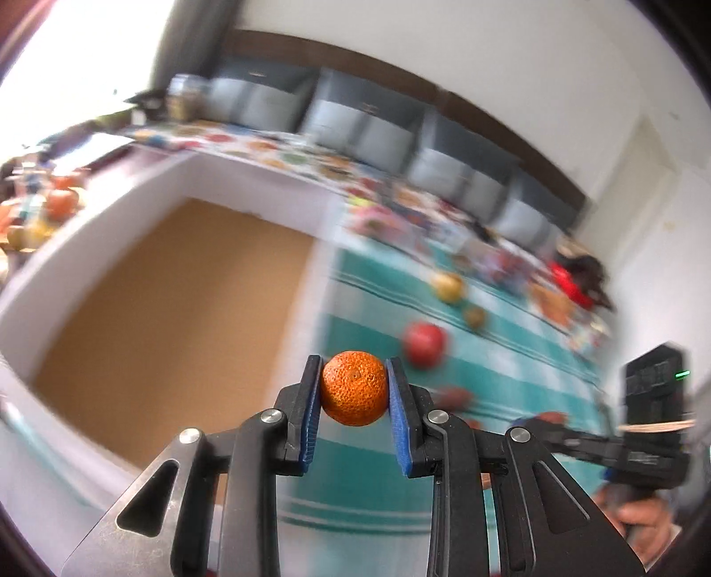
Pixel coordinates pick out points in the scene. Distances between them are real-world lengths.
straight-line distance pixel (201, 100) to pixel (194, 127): 20.5 centimeters
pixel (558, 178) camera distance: 128.9 centimeters
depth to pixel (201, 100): 96.9 centimeters
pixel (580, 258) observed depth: 124.7 centimeters
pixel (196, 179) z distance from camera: 42.2 centimeters
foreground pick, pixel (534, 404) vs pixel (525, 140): pixel (534, 404)
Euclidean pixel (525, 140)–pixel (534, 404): 153.9 centimeters
